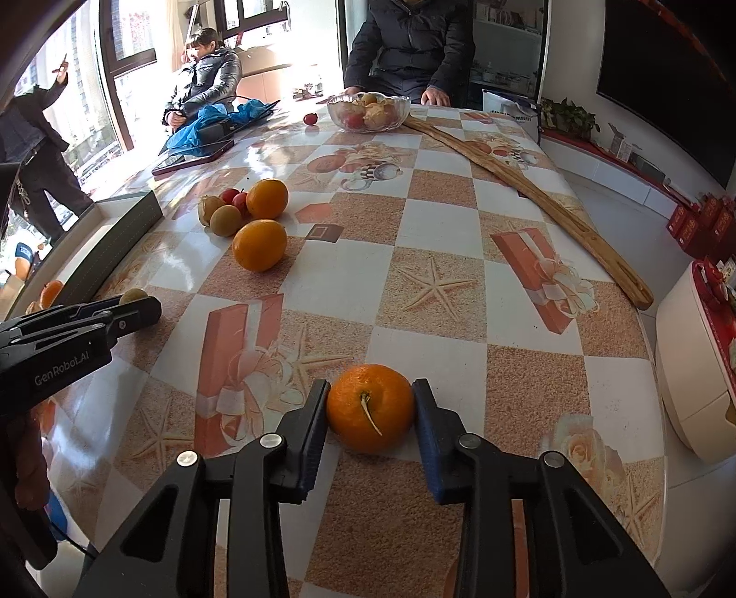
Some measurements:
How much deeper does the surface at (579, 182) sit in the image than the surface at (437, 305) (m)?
Compared with the surface at (437, 305), the surface at (579, 182) is farther from the lens by 1.210 metres.

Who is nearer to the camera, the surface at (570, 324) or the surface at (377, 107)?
In the depth comparison of the surface at (570, 324) and the surface at (377, 107), the closer one is the surface at (570, 324).

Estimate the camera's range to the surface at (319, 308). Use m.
The photo places the surface at (319, 308) at a depth of 0.159 metres.

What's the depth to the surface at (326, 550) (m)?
The camera sees the surface at (326, 550) at a depth of 0.084 metres.

